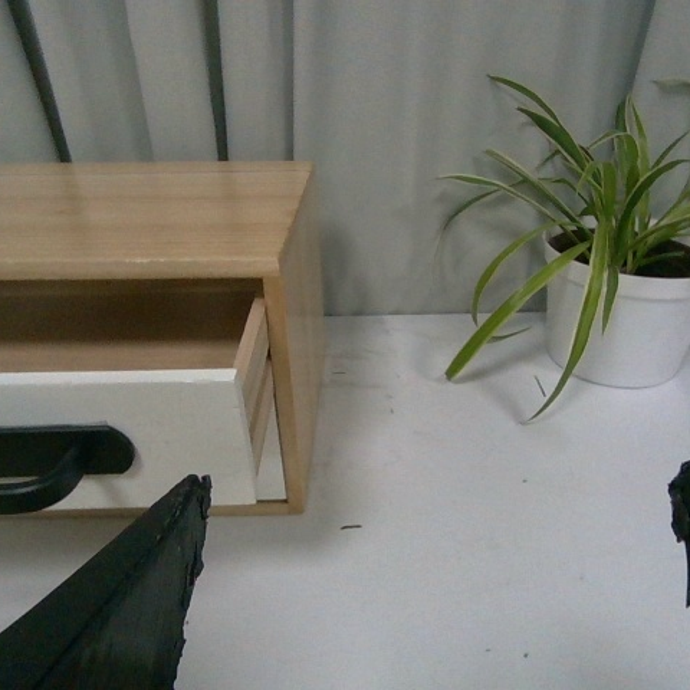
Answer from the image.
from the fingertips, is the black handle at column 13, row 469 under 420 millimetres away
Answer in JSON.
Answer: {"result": true}
